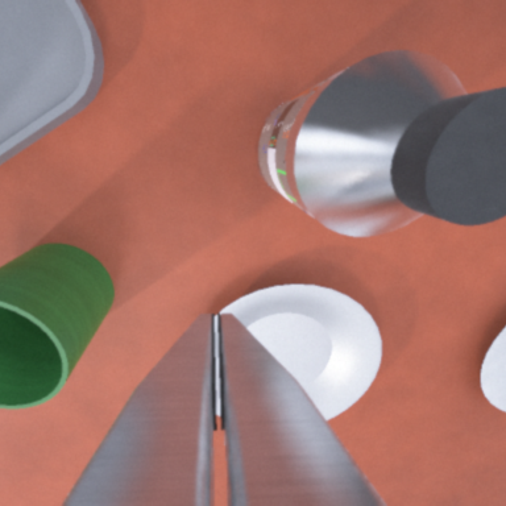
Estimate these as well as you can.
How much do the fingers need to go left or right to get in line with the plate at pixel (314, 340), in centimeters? Right: 9.4 cm.
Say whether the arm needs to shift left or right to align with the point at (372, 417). Right.
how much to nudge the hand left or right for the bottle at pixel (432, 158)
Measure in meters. Right: 0.048 m.
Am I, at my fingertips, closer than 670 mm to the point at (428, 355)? Yes.
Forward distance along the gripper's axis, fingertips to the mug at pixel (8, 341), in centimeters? 8.2 cm.
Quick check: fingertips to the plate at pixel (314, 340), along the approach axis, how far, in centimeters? 11.8 cm.
